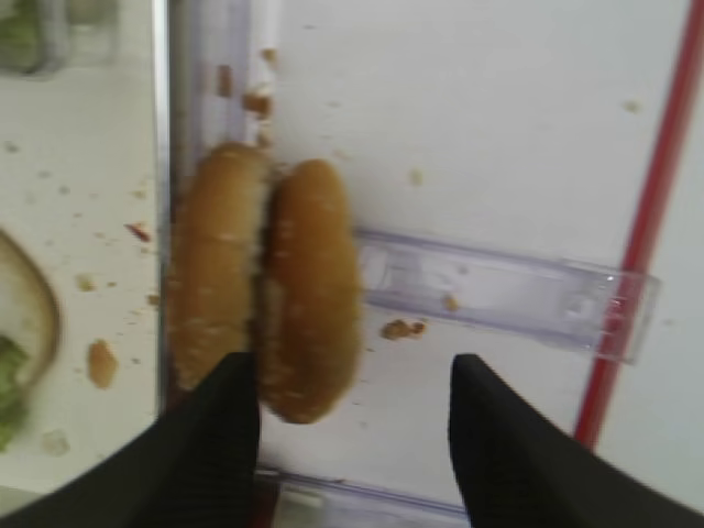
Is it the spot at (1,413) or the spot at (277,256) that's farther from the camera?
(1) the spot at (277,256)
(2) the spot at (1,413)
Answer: 2
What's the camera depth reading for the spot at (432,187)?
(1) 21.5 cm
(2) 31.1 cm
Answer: 1
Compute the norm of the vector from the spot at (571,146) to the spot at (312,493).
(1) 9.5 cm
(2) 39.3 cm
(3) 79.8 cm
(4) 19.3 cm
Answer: 4
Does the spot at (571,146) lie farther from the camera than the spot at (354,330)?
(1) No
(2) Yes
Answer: 2
